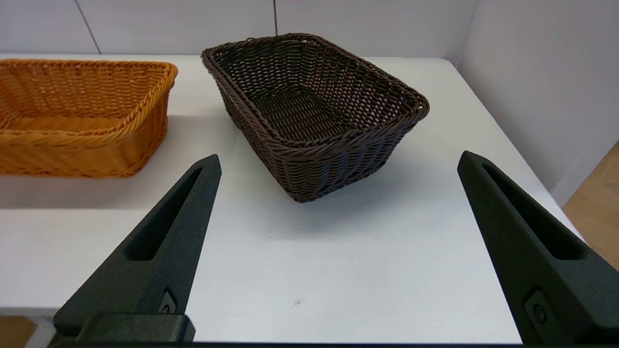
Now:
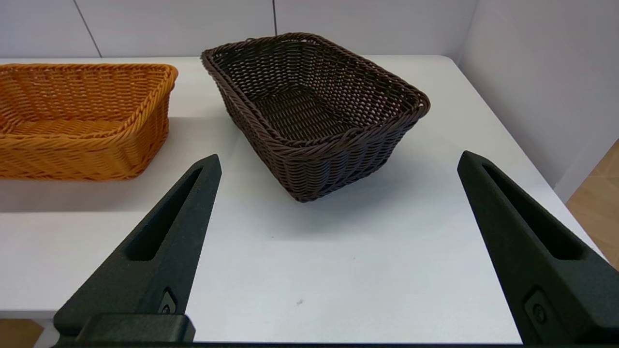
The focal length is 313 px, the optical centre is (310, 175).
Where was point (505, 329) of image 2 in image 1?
[502, 331]
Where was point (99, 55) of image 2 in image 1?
[99, 51]
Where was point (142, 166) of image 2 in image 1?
[141, 164]
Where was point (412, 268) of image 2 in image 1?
[410, 270]
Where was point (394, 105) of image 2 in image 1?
[394, 107]
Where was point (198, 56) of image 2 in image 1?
[198, 54]
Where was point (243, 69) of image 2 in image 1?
[244, 69]
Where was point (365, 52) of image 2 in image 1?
[365, 53]
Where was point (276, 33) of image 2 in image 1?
[277, 33]
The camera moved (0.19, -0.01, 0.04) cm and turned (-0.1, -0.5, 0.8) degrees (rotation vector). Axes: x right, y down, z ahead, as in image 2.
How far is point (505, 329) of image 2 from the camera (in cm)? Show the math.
Match in image 1: (502, 331)
Lens distortion: small
Corrected for the turn = (502, 331) rotated by (0.1, 0.5, -0.8) degrees = (508, 328)
Disparity in x = 508 - 505 = 3 px, too small to triangulate
Estimated depth ≈ 25.4 cm
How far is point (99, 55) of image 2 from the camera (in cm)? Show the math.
Match in image 1: (99, 51)
Lens distortion: small
Corrected for the turn = (99, 51) rotated by (0.1, 0.5, -0.8) degrees = (101, 54)
Disparity in x = 101 - 99 = 2 px, too small to triangulate
Estimated depth ≈ 71.7 cm
